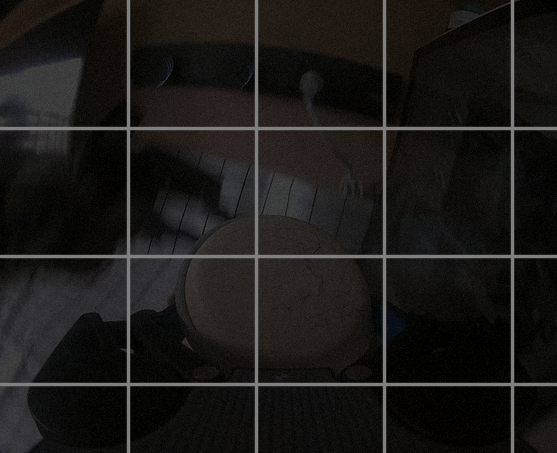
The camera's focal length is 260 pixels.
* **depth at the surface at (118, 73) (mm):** 372
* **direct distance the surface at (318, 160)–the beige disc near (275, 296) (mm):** 350
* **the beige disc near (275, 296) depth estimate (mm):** 98
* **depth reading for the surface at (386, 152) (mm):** 385
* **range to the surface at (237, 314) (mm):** 92
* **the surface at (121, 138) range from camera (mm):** 185
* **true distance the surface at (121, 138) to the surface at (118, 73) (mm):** 371
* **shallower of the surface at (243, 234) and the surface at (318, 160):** surface at (243, 234)
